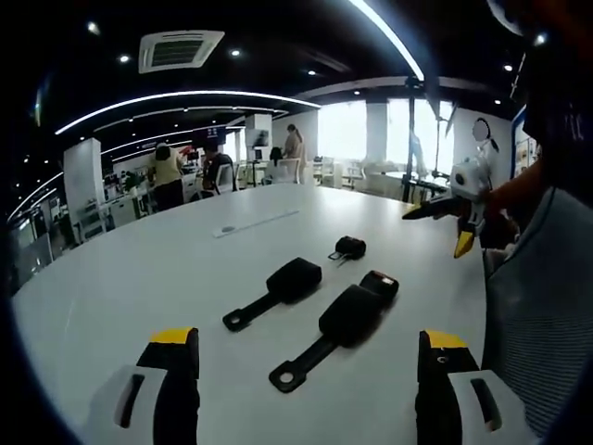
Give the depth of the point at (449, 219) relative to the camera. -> Somewhere near 0.551 metres.
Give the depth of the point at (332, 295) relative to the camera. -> Somewhere near 0.262 metres.
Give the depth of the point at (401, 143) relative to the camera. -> Somewhere near 2.973 metres.
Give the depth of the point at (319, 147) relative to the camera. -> Somewhere near 4.327 metres.
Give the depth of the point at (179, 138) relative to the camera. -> Somewhere near 4.368 metres.
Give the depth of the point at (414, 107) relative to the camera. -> Somewhere near 0.713 metres.
